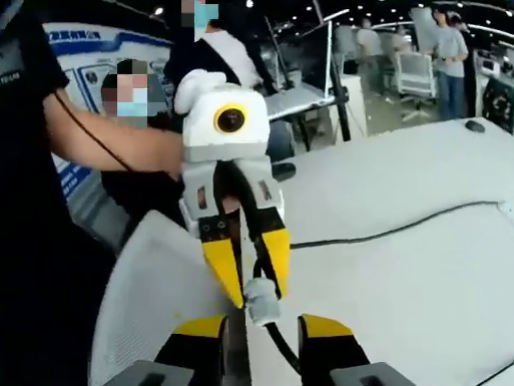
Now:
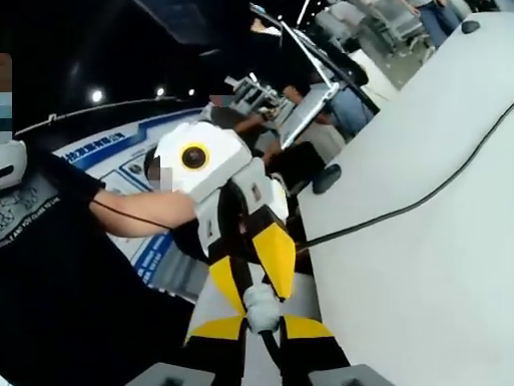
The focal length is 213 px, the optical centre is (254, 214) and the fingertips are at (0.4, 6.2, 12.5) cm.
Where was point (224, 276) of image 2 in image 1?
[223, 259]
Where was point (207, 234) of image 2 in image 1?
[198, 203]
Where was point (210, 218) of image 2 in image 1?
[203, 187]
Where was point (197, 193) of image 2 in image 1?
[195, 153]
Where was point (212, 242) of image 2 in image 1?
[207, 216]
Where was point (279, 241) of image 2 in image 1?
[287, 247]
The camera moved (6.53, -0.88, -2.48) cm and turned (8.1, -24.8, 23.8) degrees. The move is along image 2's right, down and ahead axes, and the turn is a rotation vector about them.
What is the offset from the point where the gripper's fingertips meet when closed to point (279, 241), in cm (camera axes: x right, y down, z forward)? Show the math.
In image 1: (287, 247)
Lens distortion: small
Corrected for the turn = (287, 247) rotated by (-8.1, 24.8, -23.8) degrees = (417, 246)
Shift in x = 417 - 279 = 138 px
Pixels from centre = 417 - 254 = 163 px
Depth = (focal length * move right - pixels from centre * move ahead) / shift = (213 * 6.53 - 163 * (-2.48)) / 138 = (1390.89 - (-404.24)) / 138 = 1795.13 / 138 = 13.0 cm
Right of the camera = (x - centre x) * depth / focal length = (279 - 254) * 13.0 / 213 = 1.5 cm
Down from the camera = (y - centre y) * depth / focal length = (241 - 214) * 13.0 / 213 = 1.6 cm
Offset = (right, down, depth) - fingertips = (1.5, 1.6, 13.0) - (0.4, 6.2, 12.5) = (1.1, -4.6, 0.5) cm
Between the fingers? no
